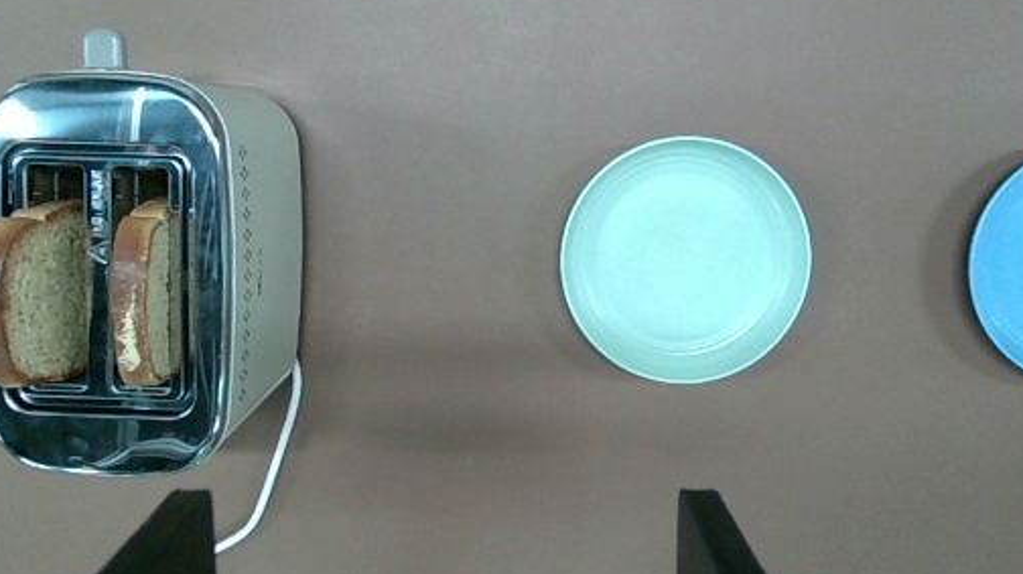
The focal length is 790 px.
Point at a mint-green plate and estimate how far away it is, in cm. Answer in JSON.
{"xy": [687, 242], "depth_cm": 63.9}
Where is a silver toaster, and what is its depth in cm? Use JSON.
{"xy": [110, 136], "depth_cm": 46.4}
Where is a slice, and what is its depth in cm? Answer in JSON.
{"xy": [29, 297], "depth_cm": 44.9}
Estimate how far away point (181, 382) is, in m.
0.48
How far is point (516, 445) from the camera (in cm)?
66.3
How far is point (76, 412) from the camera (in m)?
0.48
